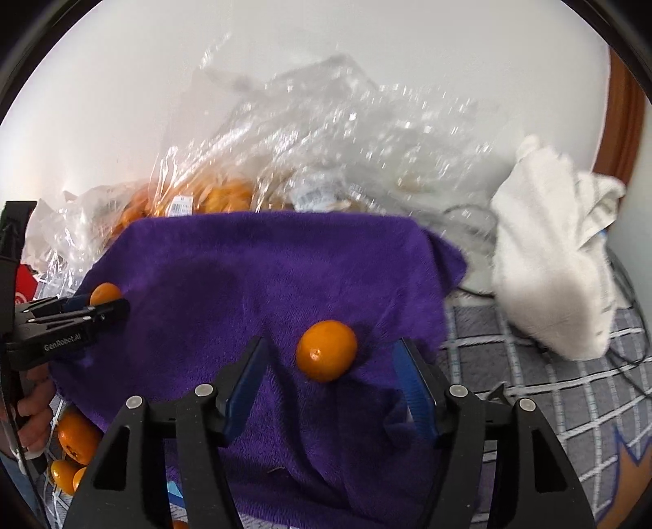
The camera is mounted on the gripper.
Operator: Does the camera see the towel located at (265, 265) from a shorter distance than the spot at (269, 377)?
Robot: nope
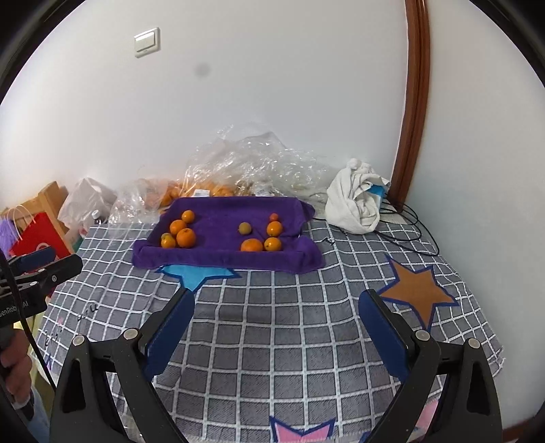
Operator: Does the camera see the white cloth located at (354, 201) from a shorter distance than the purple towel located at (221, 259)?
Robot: nope
